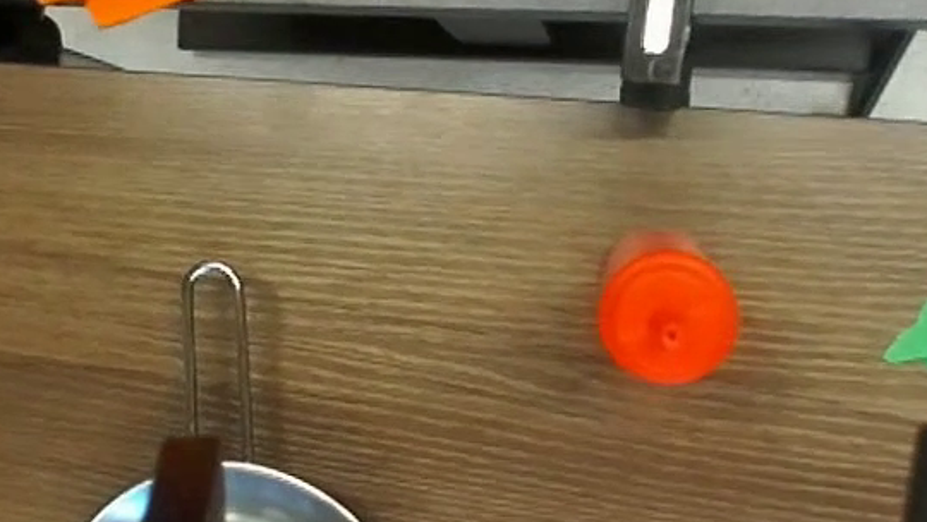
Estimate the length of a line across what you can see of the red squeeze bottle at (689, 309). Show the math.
Physical span ~ 3.5 cm
Opposite edges: (600, 304), (739, 312)
Apparent span = sqrt((739 - 600)**2 + (312 - 304)**2) = 139 px
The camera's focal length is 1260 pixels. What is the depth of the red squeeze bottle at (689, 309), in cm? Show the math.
Depth = focal length * physical span / apparent span = 1260 * 3.5 / 139 = 31.7 cm
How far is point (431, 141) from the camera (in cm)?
42.4
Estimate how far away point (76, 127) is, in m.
0.456
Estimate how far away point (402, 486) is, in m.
0.437
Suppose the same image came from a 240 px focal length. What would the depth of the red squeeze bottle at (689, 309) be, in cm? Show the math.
Depth = focal length * physical span / apparent span = 240 * 3.5 / 139 = 6.0 cm
